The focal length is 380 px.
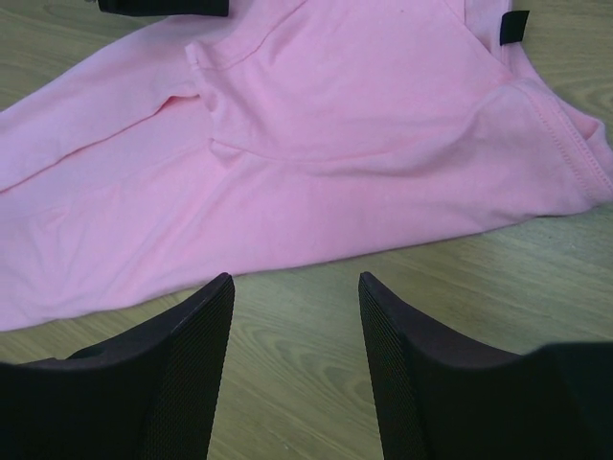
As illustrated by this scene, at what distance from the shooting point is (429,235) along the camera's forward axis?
0.237 m

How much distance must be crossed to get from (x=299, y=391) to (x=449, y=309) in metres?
0.121

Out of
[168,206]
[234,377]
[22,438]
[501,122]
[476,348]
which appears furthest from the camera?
[168,206]

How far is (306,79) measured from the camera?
26.9 centimetres

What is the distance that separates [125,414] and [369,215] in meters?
0.205

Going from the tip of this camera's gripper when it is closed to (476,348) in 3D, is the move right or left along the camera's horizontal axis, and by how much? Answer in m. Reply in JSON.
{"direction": "right", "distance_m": 0.039}

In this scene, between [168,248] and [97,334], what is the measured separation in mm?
116

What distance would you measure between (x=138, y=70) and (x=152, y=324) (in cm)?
31.3

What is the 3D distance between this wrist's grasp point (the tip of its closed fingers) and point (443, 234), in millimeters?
125

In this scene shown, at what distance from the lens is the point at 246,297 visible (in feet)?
0.947

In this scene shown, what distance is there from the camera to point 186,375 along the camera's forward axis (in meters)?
0.095

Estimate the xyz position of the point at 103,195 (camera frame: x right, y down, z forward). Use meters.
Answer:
(-0.190, -0.034, 0.348)

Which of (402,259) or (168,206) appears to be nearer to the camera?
(402,259)

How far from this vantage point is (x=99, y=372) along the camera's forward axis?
57 millimetres

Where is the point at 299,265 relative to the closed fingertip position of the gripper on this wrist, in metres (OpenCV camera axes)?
(-0.001, 0.005, 0.124)

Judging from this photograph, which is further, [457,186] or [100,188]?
[100,188]

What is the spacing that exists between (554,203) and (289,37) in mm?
208

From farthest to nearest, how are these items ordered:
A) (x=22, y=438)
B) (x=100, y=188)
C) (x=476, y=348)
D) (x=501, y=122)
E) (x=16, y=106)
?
(x=16, y=106) > (x=100, y=188) > (x=501, y=122) > (x=476, y=348) > (x=22, y=438)

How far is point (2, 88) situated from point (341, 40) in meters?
0.393

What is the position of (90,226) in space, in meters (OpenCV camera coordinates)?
(-0.205, -0.006, 0.354)

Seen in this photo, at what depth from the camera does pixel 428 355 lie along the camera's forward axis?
0.071 m

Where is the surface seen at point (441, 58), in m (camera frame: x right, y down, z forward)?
(0.083, -0.109, 0.235)

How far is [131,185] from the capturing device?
1.100 feet

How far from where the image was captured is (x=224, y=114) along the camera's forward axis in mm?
290

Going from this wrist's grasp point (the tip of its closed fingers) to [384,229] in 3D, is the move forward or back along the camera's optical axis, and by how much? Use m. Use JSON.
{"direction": "forward", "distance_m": 0.099}

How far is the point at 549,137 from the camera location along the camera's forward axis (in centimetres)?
20.8

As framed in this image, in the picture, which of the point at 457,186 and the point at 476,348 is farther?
the point at 457,186
